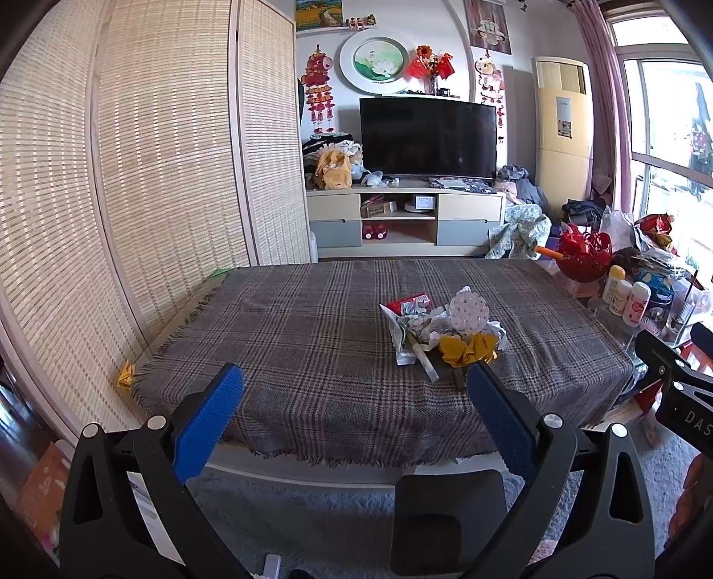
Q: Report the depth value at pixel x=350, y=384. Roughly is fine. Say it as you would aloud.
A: Thirty-nine centimetres
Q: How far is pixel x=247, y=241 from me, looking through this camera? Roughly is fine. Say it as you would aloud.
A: Eighty-nine centimetres
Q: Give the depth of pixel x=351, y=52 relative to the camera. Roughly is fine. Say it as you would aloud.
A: One hundred fifty-nine centimetres
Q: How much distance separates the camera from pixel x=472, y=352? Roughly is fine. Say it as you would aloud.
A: Thirty-nine centimetres
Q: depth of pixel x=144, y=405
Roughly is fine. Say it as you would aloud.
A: Thirty-seven centimetres
